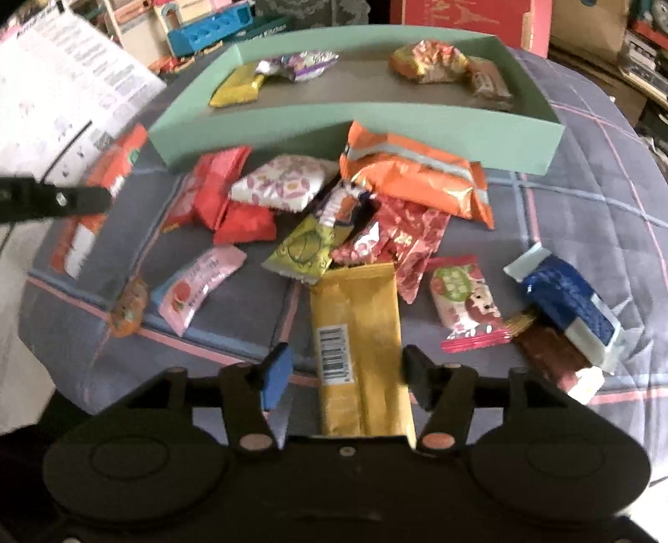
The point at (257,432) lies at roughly 58 mm from the camera.
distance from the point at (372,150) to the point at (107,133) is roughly 567 mm
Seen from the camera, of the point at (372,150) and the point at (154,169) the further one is the point at (154,169).
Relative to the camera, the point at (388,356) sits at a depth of 131 mm.
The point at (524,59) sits 366 mm from the camera.
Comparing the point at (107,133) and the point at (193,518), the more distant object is the point at (107,133).
